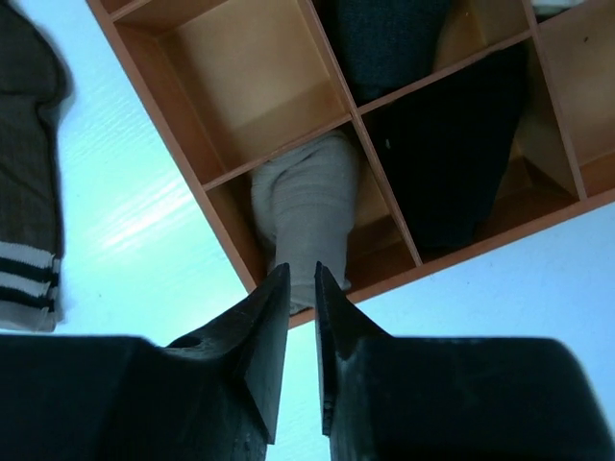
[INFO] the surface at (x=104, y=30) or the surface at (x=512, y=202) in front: The surface at (x=104, y=30)
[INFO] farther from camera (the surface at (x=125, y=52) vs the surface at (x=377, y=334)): The surface at (x=125, y=52)
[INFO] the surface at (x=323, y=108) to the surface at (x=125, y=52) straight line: 0.103 meters
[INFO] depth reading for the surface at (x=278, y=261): 0.192 meters
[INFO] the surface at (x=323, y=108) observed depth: 0.217 meters
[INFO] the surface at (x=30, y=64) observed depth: 0.212 meters
